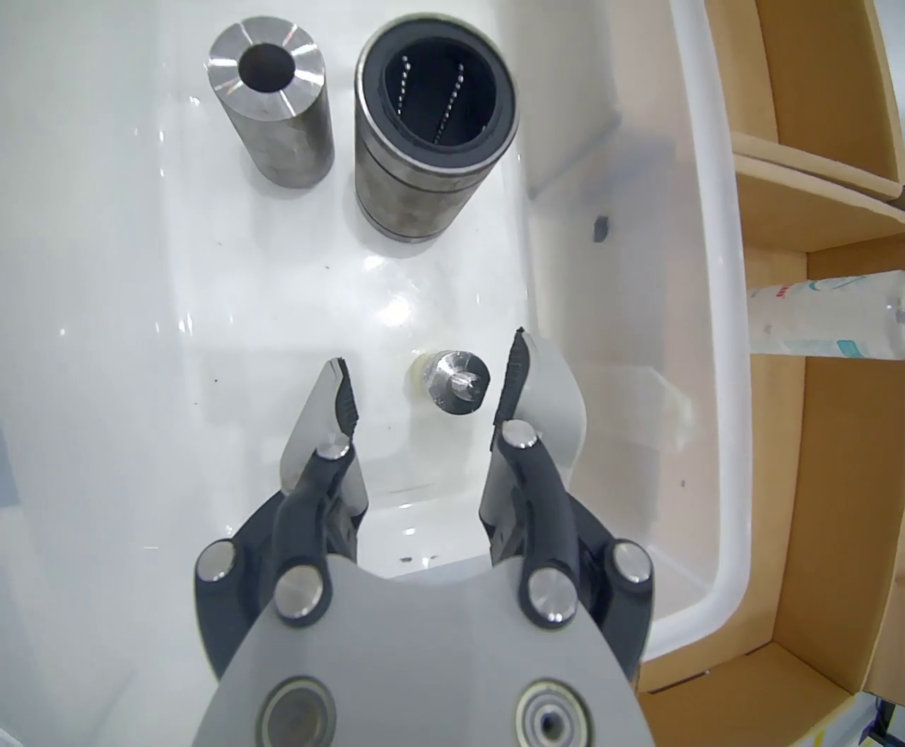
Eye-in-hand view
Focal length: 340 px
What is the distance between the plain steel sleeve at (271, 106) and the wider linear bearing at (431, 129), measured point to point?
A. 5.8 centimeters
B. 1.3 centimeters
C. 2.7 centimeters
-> A
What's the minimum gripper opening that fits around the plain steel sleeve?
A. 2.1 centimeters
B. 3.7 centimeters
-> B
